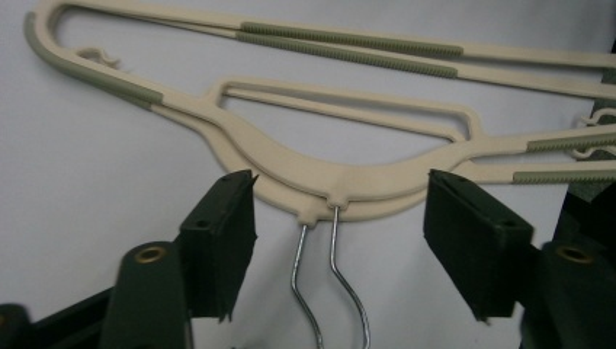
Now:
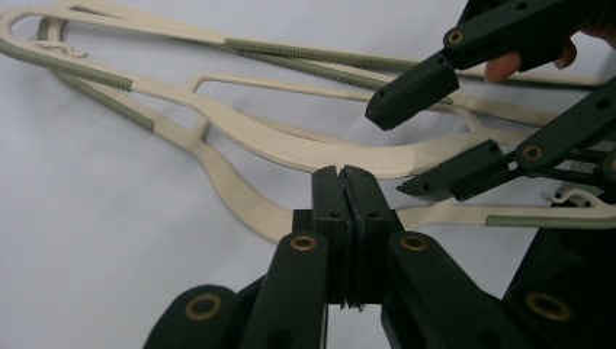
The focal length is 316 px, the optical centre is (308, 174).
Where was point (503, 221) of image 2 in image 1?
[531, 176]
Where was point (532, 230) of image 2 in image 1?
[562, 186]
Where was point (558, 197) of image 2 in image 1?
[582, 151]
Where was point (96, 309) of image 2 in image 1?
[82, 292]
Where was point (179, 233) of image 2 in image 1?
[180, 206]
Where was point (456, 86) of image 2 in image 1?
moved
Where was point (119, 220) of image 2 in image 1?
[112, 196]
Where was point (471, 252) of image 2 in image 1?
hidden
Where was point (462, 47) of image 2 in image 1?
moved
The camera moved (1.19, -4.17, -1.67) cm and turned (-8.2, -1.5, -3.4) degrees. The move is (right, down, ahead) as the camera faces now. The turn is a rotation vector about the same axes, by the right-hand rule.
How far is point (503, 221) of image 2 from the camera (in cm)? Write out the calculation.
Same point in image 1: (531, 176)
Lens distortion: small
With the camera's turn undone = (531, 176) rotated by (8.2, 1.5, 3.4) degrees = (546, 144)
Disparity in y = 144 - 221 = -77 px
Pixels from centre = 144 - 174 = -30 px
Depth = (focal length * move down - pixels from centre * move ahead) / disparity = (316 * (-4.17) - (-30) * (-1.67)) / (-77) = (-1317.72 - 50.1) / (-77) = -1367.82 / (-77) = 17.8 cm
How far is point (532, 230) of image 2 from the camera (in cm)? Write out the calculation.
Same point in image 1: (562, 186)
Lens distortion: small
With the camera's turn undone = (562, 186) rotated by (8.2, 1.5, 3.4) degrees = (576, 156)
Disparity in y = 156 - 230 = -74 px
Pixels from centre = 156 - 174 = -18 px
Depth = (focal length * move down - pixels from centre * move ahead) / disparity = (316 * (-4.17) - (-18) * (-1.67)) / (-74) = (-1317.72 - 30.06) / (-74) = -1347.78 / (-74) = 18.2 cm
